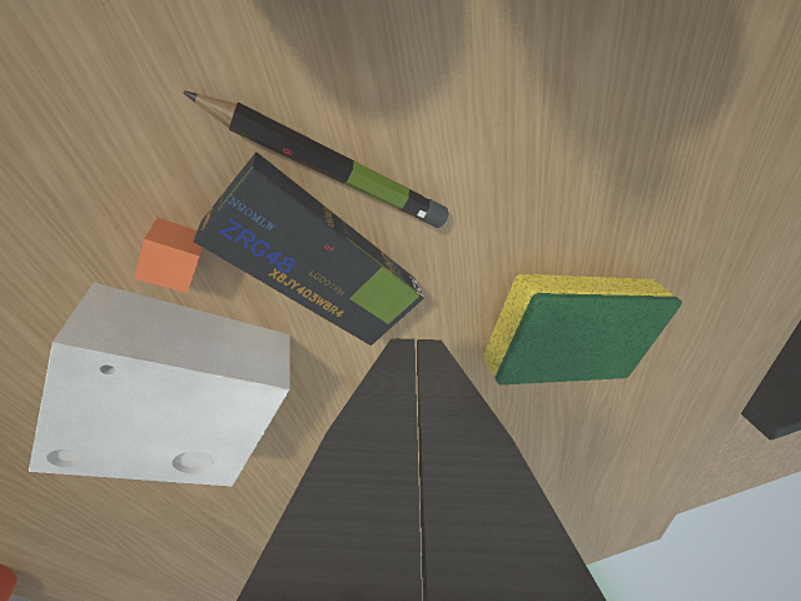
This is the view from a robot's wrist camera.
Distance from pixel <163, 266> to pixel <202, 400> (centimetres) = 6.1
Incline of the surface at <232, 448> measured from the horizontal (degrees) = 0
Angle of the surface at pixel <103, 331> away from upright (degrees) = 0
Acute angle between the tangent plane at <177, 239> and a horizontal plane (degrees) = 90
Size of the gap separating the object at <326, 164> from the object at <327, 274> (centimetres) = 0.4
